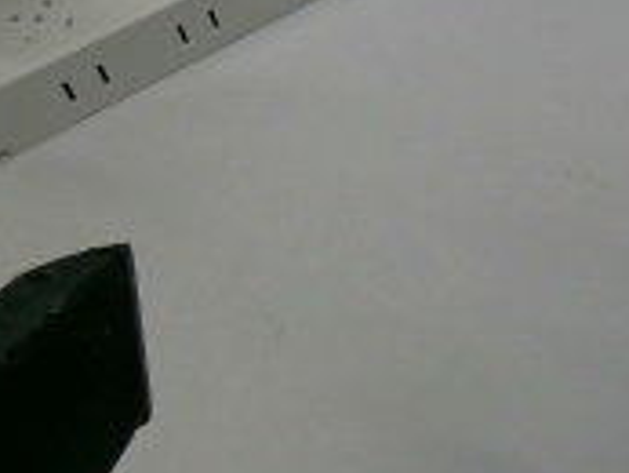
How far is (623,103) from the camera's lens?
220 mm

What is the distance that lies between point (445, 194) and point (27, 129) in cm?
14.8

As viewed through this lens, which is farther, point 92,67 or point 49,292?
point 92,67

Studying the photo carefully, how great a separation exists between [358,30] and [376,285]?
0.410 ft

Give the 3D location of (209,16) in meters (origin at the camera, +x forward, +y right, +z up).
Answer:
(0.293, -0.037, 0.080)

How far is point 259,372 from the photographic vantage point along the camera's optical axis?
18.8cm

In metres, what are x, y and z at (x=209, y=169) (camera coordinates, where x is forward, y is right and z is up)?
(0.250, -0.031, 0.021)

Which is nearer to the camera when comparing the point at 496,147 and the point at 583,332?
the point at 583,332

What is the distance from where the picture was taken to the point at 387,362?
0.588ft

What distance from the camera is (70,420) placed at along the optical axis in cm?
8.3

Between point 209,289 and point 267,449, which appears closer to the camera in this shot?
point 267,449

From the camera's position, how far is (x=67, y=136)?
0.284m

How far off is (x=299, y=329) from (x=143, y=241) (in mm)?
63

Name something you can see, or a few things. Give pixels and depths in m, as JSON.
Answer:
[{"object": "strip", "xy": [107, 1], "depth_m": 0.296}]

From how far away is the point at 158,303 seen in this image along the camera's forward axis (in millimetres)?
213

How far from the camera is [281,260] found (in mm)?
212

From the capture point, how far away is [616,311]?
171 millimetres

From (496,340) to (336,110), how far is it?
0.107 m
